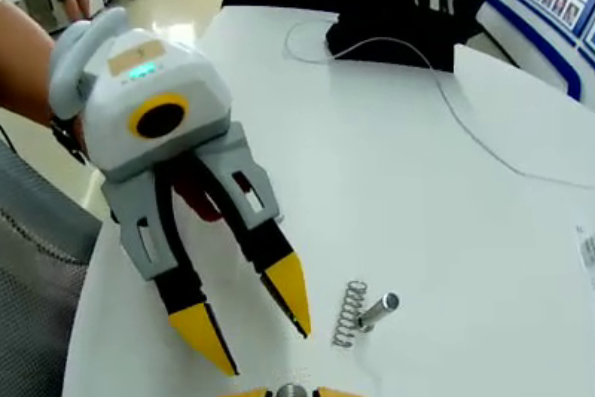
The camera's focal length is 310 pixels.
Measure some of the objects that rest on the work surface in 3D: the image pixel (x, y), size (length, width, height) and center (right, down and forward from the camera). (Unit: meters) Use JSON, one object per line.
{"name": "silver metal pin", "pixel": [388, 302], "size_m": [0.012, 0.012, 0.058], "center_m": [0.054, 0.080, 0.203]}

